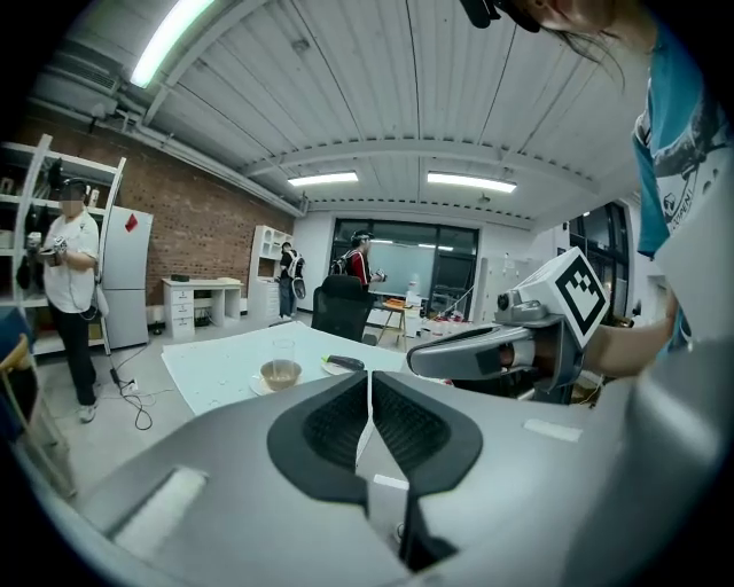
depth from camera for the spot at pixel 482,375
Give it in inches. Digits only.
4.2
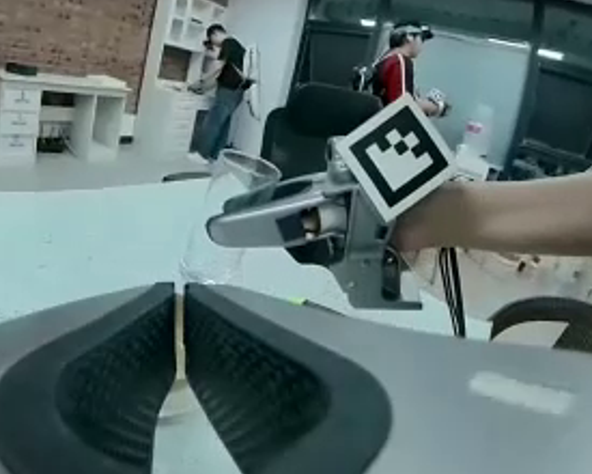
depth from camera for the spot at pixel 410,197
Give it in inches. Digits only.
9.2
